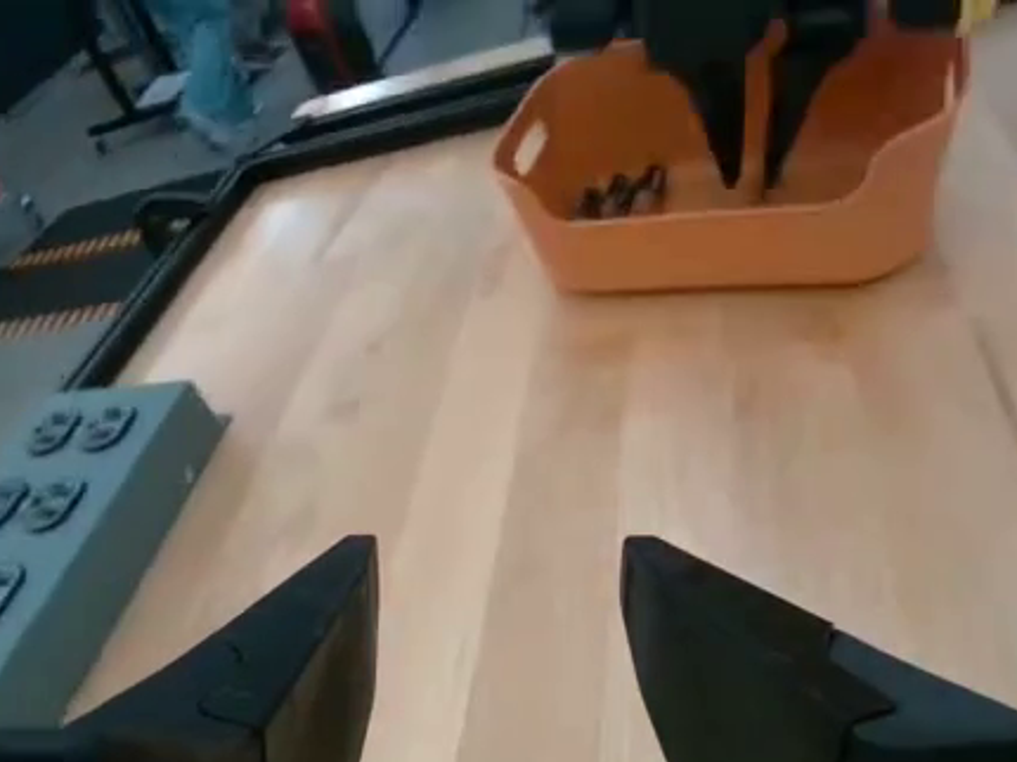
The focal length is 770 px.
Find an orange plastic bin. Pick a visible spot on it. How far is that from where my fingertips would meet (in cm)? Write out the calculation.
Where the fingertips would meet: at (519, 567), depth: about 11.0 cm
Orange plastic bin: at (601, 121), depth: about 43.4 cm
Ahead = object depth - fingertip depth = 43.4 - 11.0 = 32.4 cm
Right of the fingertips: about 7.7 cm
Down from the fingertips: about -19.6 cm
Straight-line distance = sqrt(ahead^2 + right^2 + down^2) = sqrt(32.4^2 + 7.7^2 + (-19.6)^2) = 38.6 cm
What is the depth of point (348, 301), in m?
0.484
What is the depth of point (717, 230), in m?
0.336
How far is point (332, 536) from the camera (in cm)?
34.6
